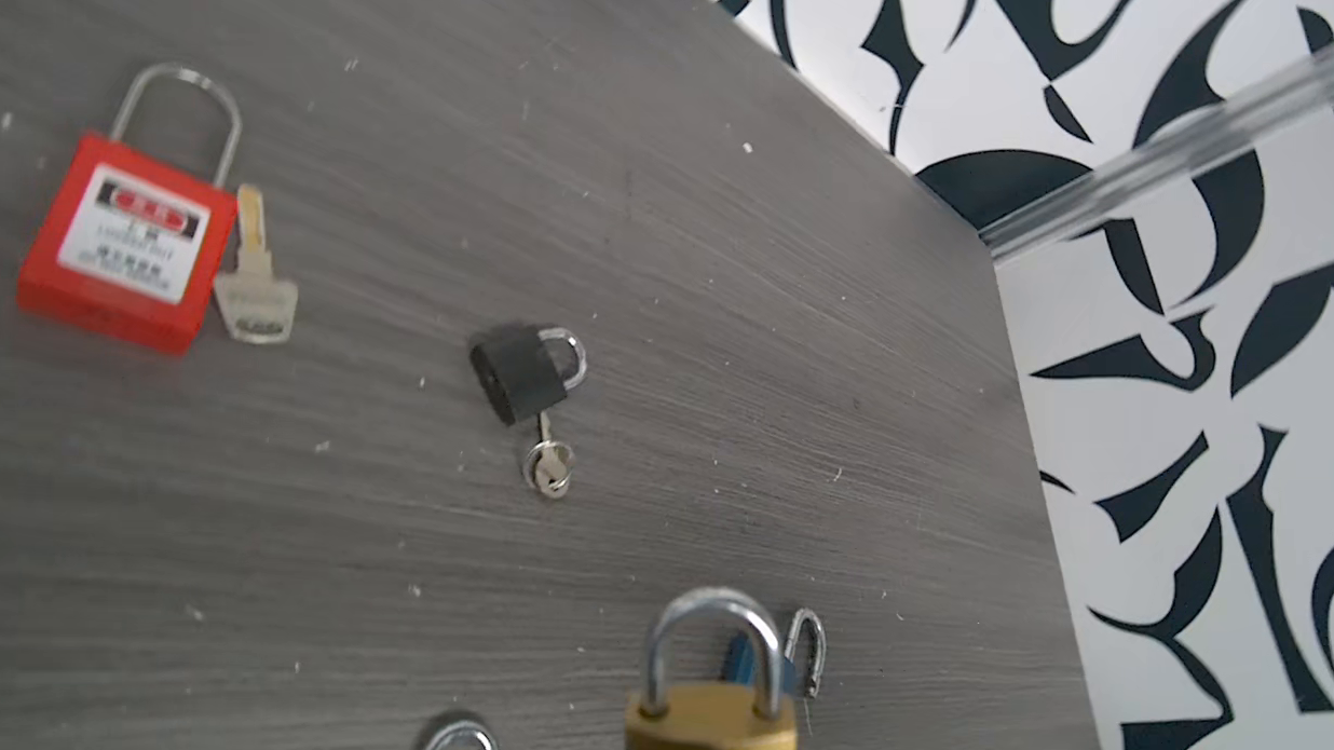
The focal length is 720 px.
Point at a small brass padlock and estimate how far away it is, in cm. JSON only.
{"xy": [707, 733], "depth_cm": 8.6}
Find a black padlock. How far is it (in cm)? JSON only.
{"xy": [527, 386], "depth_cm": 28.8}
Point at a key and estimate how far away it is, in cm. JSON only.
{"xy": [254, 301], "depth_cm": 23.4}
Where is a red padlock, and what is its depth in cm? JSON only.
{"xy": [124, 260], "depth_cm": 19.6}
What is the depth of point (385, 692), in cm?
22.8
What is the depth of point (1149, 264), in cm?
72.4
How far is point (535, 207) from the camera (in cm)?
33.7
